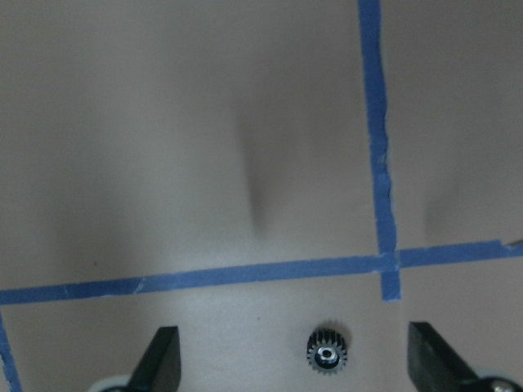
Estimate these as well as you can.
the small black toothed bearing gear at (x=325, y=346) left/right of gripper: Right
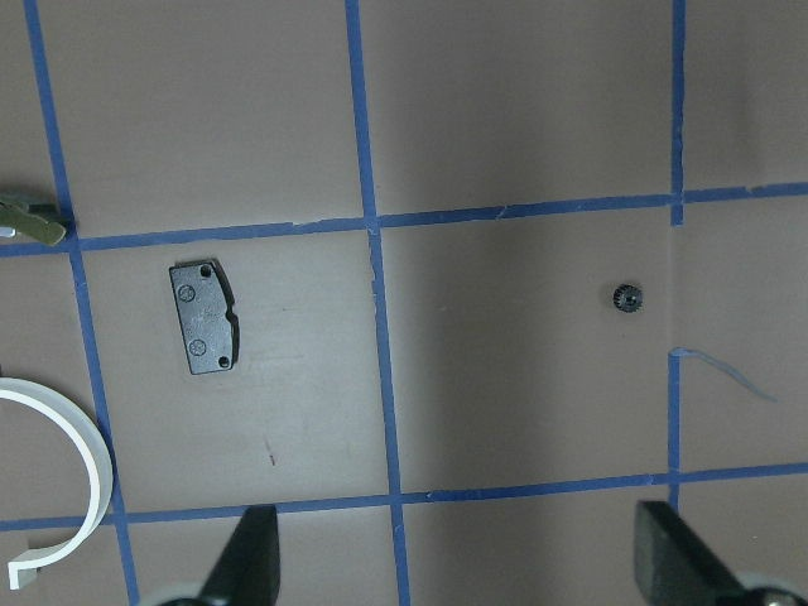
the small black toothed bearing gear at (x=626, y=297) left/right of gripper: Right
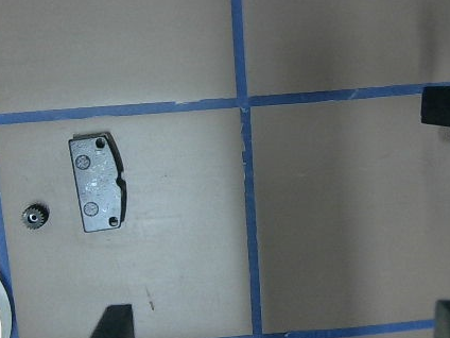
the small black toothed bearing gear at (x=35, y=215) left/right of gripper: Left
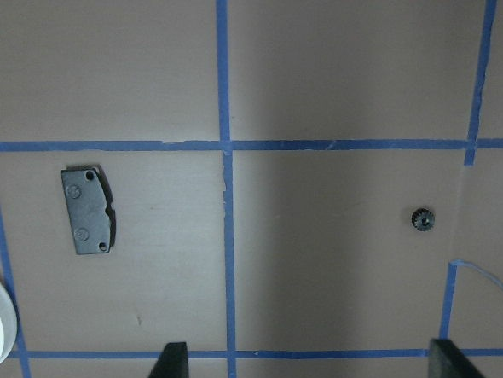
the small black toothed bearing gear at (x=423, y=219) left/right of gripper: Right
